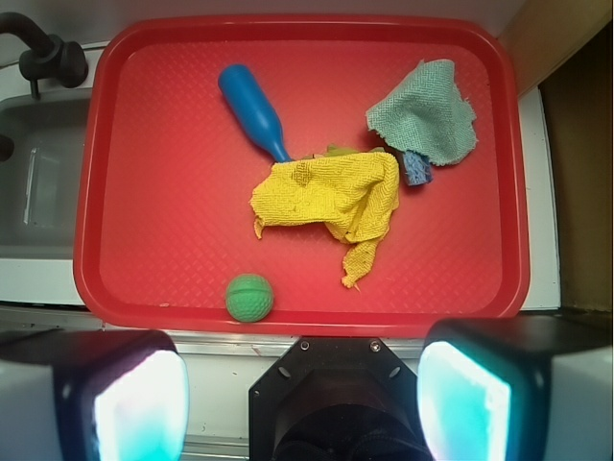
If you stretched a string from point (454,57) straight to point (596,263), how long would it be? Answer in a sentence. As the crow flies, point (454,57) to point (596,263) is 233 mm.
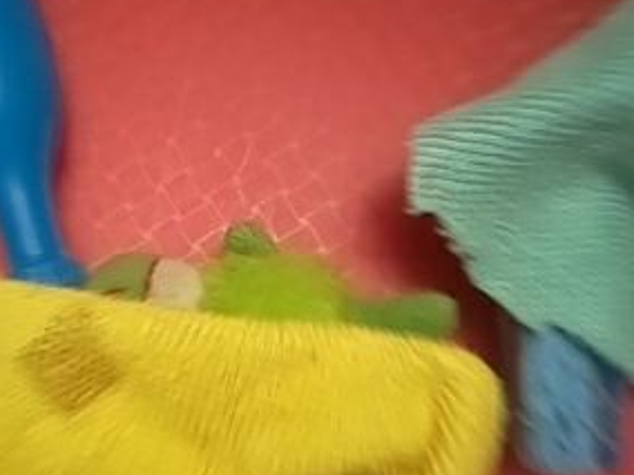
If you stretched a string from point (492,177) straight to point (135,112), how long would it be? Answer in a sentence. As the crow flies, point (492,177) to point (135,112) is 82 mm.
